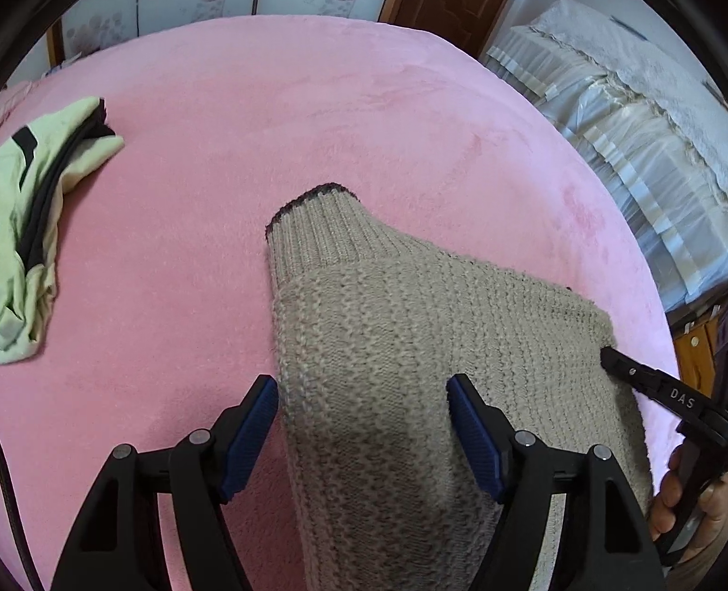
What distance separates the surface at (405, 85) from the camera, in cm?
Somewhere near 35.3 cm.
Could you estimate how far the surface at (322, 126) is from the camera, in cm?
I'd estimate 24.4 cm.
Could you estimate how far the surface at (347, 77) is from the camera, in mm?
Depth: 328 mm.
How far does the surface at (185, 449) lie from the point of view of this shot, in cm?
Roughly 6.1 cm.
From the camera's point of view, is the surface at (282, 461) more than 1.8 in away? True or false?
true
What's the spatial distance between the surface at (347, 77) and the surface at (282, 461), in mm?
Looks like 443 mm.
